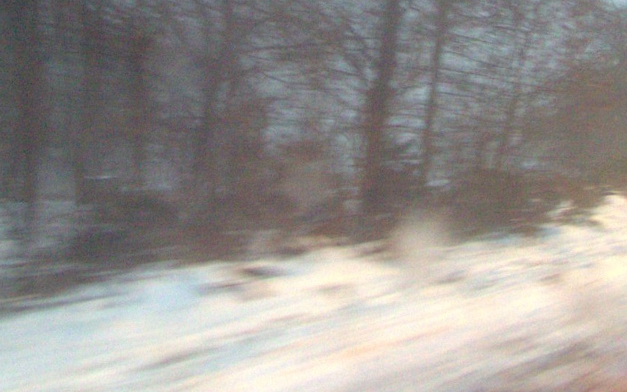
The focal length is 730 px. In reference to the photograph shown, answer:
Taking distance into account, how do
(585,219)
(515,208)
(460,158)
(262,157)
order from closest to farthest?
1. (262,157)
2. (585,219)
3. (515,208)
4. (460,158)

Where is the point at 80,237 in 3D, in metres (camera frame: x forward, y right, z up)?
(6.96, -2.29, -0.40)

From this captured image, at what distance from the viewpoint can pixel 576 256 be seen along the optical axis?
853cm

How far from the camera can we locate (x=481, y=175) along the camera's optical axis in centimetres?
1213

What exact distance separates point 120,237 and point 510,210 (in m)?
6.78

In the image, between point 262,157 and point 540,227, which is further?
point 540,227

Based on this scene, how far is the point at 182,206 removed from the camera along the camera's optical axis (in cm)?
722

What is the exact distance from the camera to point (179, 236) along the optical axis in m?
7.18

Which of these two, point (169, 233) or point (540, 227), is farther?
point (540, 227)

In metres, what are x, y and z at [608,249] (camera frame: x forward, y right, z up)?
(8.89, 3.29, -0.55)

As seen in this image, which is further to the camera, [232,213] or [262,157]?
[262,157]

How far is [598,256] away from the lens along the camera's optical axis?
822 centimetres

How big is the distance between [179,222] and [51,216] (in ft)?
4.81

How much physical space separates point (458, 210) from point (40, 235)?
786 cm

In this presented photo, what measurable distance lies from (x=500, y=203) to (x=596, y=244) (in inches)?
110

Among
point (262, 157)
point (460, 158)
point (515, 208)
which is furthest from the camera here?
point (460, 158)

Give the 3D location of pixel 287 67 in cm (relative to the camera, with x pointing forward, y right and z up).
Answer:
(753, -28, 129)

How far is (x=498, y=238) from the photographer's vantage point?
1018 centimetres

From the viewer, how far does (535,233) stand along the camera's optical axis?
939cm

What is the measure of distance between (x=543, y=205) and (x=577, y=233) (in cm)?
218

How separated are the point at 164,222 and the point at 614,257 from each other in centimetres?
464

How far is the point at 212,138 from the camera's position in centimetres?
885

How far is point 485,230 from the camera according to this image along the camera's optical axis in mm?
11082
